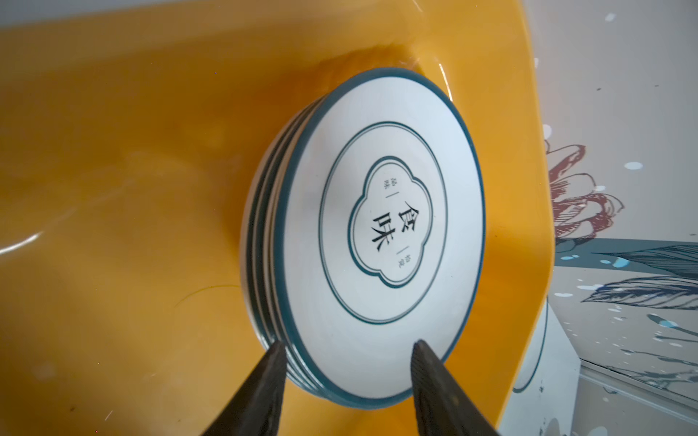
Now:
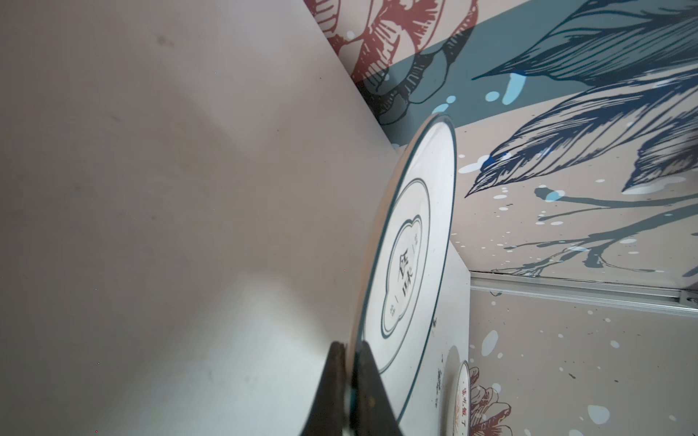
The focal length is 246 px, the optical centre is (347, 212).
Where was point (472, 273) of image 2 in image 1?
[583, 361]
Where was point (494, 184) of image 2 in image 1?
[608, 301]
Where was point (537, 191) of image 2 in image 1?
[649, 316]
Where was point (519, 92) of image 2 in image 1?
[625, 264]
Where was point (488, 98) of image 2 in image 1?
[602, 261]
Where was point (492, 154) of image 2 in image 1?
[606, 285]
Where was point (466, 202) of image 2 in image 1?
[582, 305]
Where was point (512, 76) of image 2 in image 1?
[618, 258]
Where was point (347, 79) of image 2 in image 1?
hidden
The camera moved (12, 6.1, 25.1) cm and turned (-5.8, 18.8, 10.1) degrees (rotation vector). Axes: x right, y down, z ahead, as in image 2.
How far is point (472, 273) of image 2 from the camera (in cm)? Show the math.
In image 1: (583, 361)
Lens distortion: small, but non-square pixels can throw off triangulation
Depth by eye ≈ 67.4 cm
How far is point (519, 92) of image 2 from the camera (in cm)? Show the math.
In image 1: (625, 264)
Lens distortion: small, but non-square pixels can throw off triangulation
Depth by eye ≈ 19.6 cm
